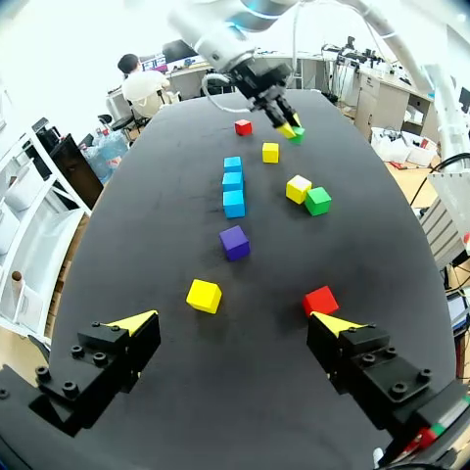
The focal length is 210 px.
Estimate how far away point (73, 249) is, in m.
1.334
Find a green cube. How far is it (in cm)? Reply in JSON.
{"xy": [317, 201], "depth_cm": 28.5}
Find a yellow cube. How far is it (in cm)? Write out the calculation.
Location: (205, 294)
Edge pixels: (199, 310), (208, 282)
Span in pixels = √((208 − 199)² + (310 − 282)²) = 29 px
Physical span ≈ 3.5 cm
Depth = focal length × physical span / span in pixels = 210 × 3.5 / 29 = 25.3 cm
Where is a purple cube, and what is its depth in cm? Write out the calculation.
Location: (235, 242)
Edge pixels: (230, 228), (240, 256)
Span in pixels = √((240 − 230)² + (256 − 228)²) = 30 px
Physical span ≈ 4.0 cm
Depth = focal length × physical span / span in pixels = 210 × 4.0 / 30 = 28.0 cm
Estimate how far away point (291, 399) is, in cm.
17.2
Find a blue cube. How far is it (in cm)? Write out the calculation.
Location: (233, 198)
Edge pixels: (232, 191), (235, 218)
Span in pixels = √((235 − 232)² + (218 − 191)²) = 27 px
Physical span ≈ 4.1 cm
Depth = focal length × physical span / span in pixels = 210 × 4.1 / 27 = 31.9 cm
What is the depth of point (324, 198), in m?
0.287
